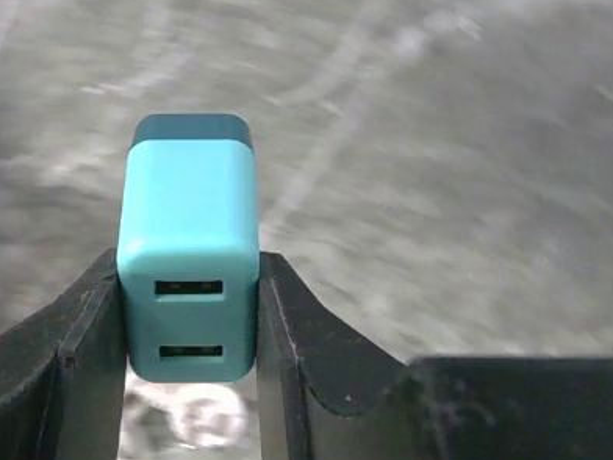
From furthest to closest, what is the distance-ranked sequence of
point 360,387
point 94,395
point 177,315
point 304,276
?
point 304,276 → point 177,315 → point 94,395 → point 360,387

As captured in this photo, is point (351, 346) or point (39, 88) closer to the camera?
point (351, 346)

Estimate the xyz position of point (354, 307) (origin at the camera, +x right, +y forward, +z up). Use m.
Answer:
(0.023, 0.362, -0.040)

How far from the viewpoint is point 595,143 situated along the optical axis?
36.6 centimetres

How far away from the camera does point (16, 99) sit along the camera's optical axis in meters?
0.369

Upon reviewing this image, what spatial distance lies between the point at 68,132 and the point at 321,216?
0.490ft

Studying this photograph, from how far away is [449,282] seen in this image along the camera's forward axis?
36.3 centimetres

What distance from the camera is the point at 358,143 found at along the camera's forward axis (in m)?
0.367

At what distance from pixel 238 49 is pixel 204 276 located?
0.271 metres

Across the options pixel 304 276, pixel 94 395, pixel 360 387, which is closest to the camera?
pixel 360 387

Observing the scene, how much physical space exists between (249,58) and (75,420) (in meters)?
0.305

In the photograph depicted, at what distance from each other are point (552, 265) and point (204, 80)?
206mm

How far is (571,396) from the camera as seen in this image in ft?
0.117

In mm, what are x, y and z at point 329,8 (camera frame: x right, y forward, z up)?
(12, 370, 122)

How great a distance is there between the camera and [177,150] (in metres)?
0.134

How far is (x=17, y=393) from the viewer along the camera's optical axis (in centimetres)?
6.8

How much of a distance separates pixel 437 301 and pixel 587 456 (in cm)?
33.4

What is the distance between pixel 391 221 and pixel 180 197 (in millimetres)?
248

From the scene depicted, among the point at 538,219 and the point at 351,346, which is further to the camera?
the point at 538,219

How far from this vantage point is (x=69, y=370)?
0.084 metres

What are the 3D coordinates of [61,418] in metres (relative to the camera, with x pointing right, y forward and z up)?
(-0.030, 0.080, -0.023)

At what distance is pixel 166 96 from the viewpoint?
36.8 centimetres

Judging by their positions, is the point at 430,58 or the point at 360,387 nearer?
the point at 360,387
